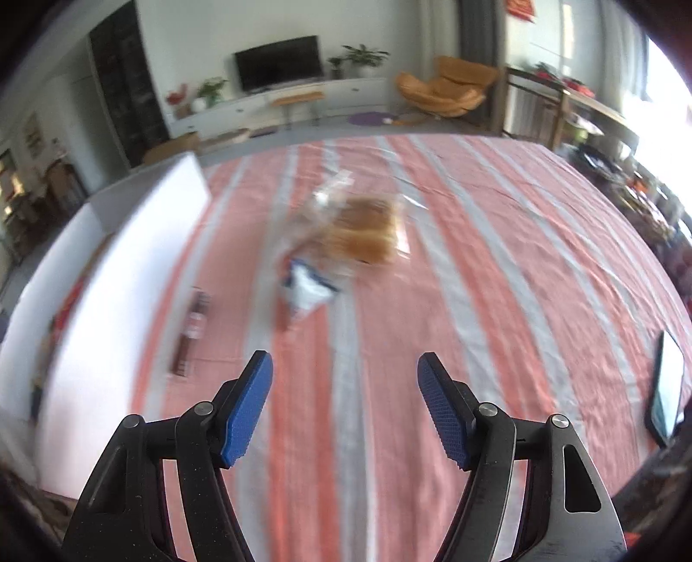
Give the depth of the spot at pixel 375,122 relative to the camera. ~198.5 centimeters
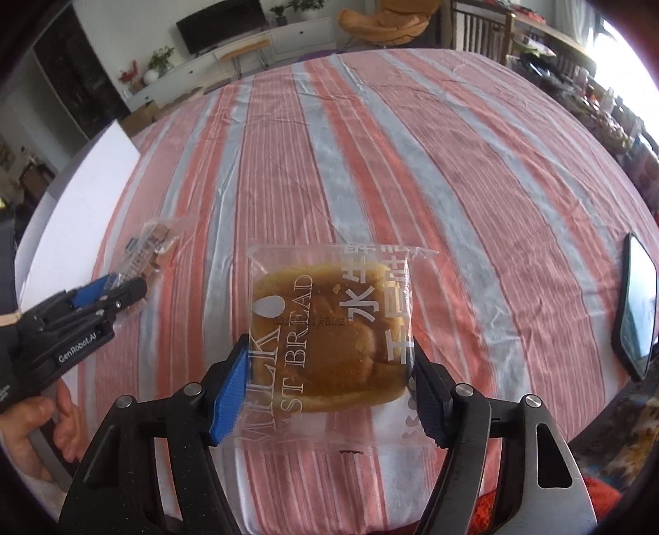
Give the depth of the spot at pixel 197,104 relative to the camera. ~40.7 centimeters
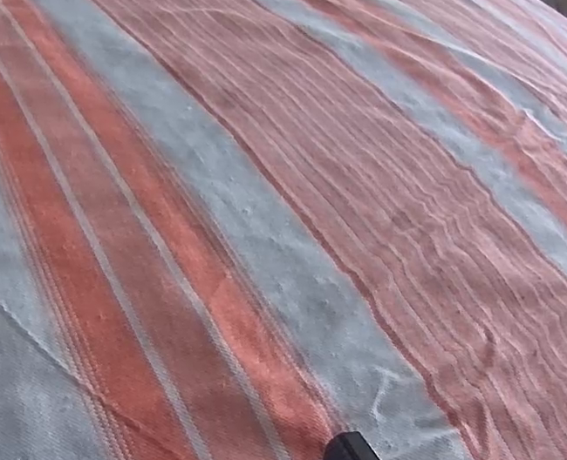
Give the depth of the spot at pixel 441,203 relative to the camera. ~18.9 centimeters
